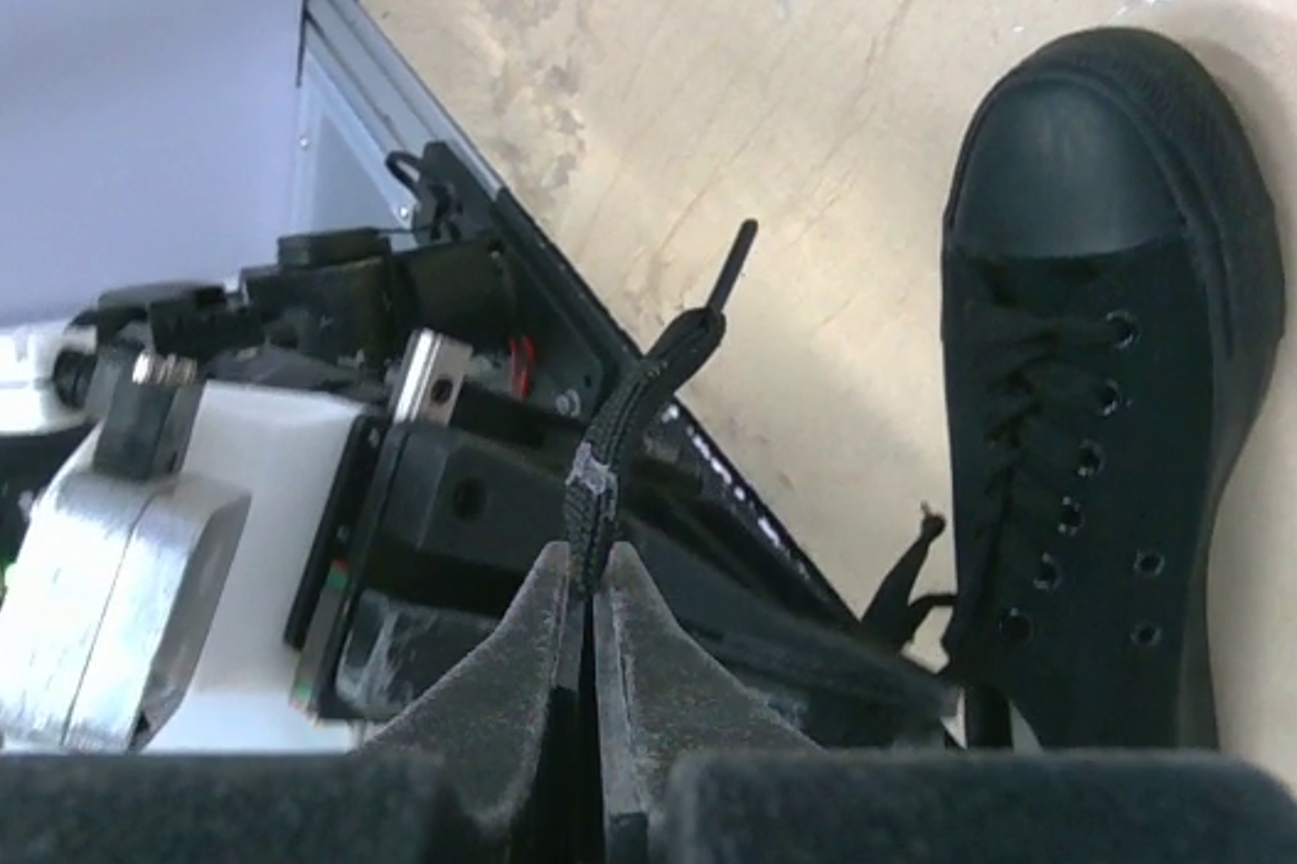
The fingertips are twenty-one centimetres off the table.
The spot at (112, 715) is twenty-seven centimetres above the table.
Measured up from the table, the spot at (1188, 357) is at four centimetres.
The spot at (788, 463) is zero centimetres above the table.
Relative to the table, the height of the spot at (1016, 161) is four centimetres.
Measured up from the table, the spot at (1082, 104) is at four centimetres.
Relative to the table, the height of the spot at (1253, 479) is zero centimetres.
